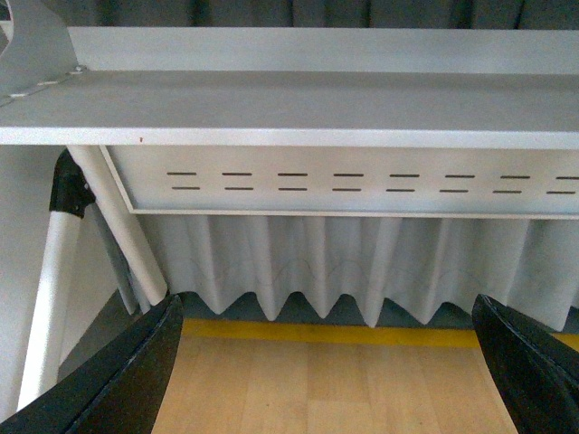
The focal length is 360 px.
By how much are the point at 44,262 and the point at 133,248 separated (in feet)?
0.417

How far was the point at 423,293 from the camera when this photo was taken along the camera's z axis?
739 mm

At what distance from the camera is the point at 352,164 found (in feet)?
1.798

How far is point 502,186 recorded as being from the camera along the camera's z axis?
0.566m

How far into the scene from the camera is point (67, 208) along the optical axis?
19.70 inches

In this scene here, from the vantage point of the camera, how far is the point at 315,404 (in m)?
0.676

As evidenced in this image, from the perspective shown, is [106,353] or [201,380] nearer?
[106,353]

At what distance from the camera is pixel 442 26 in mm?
509

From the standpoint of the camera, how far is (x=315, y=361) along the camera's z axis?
757 millimetres

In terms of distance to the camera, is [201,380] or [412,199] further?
[201,380]

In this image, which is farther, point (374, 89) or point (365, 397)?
point (365, 397)

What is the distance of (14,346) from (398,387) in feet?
2.112

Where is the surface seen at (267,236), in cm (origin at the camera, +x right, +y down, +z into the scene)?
(-4.1, 2.6, 67.3)

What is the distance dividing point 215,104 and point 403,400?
622mm

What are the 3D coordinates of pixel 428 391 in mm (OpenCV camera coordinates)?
(270, 329, 695)

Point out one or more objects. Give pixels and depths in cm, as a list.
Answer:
- upright white tube (46, 298): 48.2 cm
- slanting white tubular leg (123, 231): 57.1 cm

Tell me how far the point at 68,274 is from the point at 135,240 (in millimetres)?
116

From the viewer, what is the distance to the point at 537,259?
26.25 inches
